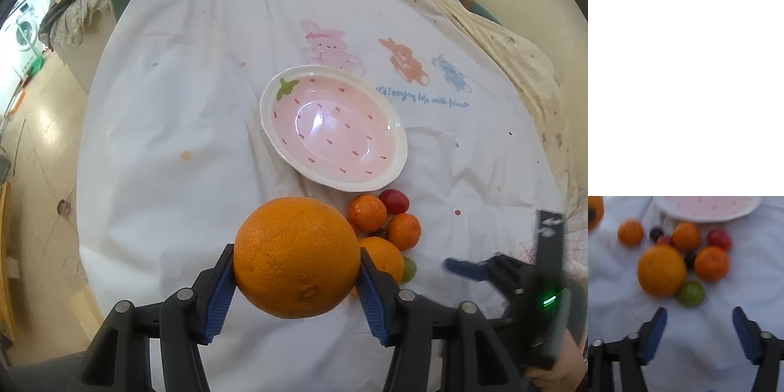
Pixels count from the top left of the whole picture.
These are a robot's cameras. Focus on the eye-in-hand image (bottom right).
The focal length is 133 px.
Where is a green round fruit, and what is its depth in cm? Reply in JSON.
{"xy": [691, 294], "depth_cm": 14.8}
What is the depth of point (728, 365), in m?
0.116
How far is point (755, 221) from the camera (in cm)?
18.9
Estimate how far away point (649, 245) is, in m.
0.193
